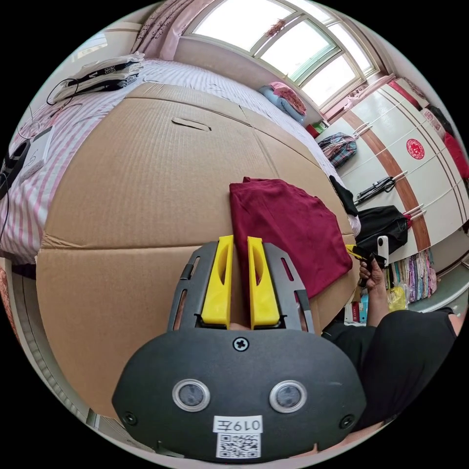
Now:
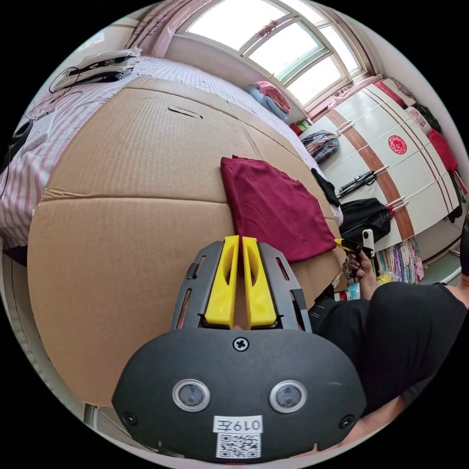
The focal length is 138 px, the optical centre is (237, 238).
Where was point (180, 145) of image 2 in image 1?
[182, 170]
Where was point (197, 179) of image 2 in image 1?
[201, 216]
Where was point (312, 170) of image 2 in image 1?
[330, 177]
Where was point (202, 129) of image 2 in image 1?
[210, 144]
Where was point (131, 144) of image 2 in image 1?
[126, 176]
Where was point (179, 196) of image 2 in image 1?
[180, 243]
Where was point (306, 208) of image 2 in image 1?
[323, 230]
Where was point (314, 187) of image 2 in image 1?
[333, 199]
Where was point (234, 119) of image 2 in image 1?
[247, 127]
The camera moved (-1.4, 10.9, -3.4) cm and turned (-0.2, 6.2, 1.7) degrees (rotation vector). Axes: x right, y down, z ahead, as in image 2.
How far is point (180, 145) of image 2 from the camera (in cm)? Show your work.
Same point in image 1: (182, 170)
Lens distortion: too large to triangulate
Estimated depth: about 35.5 cm
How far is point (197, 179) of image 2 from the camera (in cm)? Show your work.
Same point in image 1: (201, 216)
Lens distortion: too large to triangulate
Estimated depth: about 34.5 cm
